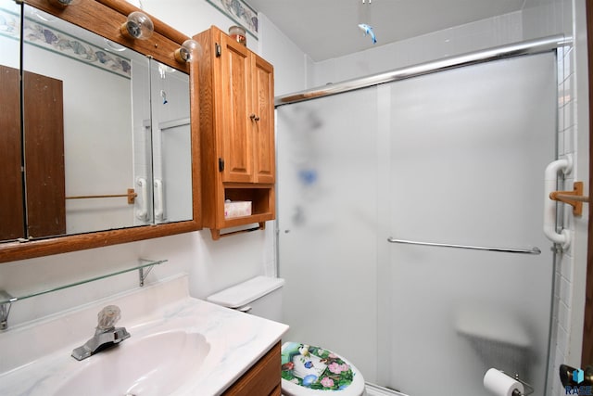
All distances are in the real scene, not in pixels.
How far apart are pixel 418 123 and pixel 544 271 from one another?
3.00ft

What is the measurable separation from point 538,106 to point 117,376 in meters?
1.96

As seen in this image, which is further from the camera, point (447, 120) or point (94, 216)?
point (447, 120)

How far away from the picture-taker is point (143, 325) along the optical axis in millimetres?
884

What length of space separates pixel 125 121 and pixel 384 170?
1295 mm

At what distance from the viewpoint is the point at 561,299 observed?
105cm

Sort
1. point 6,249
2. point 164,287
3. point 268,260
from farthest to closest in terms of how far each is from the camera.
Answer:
1. point 268,260
2. point 164,287
3. point 6,249

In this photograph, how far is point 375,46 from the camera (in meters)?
2.09

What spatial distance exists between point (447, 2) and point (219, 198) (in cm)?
192

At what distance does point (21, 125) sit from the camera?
26.4 inches

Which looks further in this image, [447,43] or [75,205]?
[447,43]

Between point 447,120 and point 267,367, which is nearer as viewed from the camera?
point 267,367

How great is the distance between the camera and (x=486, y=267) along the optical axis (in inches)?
48.4

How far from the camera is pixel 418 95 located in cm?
134

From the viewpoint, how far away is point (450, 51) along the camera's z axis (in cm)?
186

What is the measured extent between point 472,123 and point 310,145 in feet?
3.01

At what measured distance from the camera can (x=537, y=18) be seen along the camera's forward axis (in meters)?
1.38

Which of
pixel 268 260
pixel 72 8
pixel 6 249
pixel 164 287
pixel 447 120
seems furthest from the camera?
pixel 268 260

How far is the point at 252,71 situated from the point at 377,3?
1.00 m

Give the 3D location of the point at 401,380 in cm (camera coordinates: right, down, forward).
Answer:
(63, 109, 144)

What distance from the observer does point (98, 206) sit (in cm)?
83

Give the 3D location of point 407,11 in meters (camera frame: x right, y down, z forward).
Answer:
(0.76, -1.27, 1.65)

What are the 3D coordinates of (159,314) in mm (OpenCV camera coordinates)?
(-543, 464, 961)
